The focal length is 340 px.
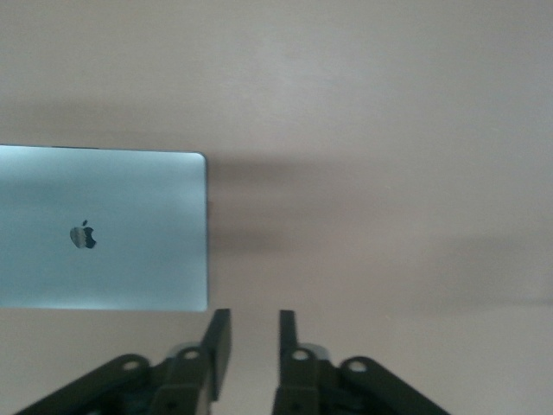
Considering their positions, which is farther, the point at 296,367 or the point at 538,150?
the point at 538,150

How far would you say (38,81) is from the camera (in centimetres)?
37.4

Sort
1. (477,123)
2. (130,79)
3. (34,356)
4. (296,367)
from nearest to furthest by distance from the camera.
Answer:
(296,367)
(130,79)
(477,123)
(34,356)

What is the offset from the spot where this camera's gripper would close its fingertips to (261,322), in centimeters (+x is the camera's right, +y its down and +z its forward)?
(-1.3, 9.9, 30.3)

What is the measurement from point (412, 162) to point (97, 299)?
444 millimetres

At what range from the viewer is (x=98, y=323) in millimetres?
456

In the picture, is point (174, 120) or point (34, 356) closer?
point (174, 120)

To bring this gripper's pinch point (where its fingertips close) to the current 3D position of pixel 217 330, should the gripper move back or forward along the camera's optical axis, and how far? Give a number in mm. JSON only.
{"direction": "back", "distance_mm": 27}

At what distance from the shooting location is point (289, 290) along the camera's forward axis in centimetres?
45.7

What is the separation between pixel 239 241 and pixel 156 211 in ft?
0.359

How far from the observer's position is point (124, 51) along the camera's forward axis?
37.0 cm

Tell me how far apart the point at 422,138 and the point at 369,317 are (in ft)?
0.833

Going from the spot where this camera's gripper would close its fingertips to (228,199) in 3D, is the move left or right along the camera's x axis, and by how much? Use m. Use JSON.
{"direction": "left", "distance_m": 0.052}

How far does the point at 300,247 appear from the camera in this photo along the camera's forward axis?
44.1 cm

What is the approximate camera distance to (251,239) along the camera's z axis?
43.5cm

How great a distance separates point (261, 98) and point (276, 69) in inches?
1.43

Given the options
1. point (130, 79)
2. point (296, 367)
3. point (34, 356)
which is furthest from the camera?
point (34, 356)

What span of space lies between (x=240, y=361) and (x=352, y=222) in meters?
0.258

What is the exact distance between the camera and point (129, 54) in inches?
14.61

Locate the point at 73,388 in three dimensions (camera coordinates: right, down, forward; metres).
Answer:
(-0.061, 0.054, 0.099)

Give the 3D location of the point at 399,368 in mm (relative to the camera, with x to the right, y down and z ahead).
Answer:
(182, 241, 500)

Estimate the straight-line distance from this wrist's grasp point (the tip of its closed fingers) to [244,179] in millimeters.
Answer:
270

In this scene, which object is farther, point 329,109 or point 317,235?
point 317,235

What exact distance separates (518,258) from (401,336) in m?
0.196

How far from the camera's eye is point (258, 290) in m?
0.454

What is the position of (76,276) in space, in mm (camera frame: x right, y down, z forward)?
(-260, 87, 427)

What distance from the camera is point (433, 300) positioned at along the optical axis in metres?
0.472
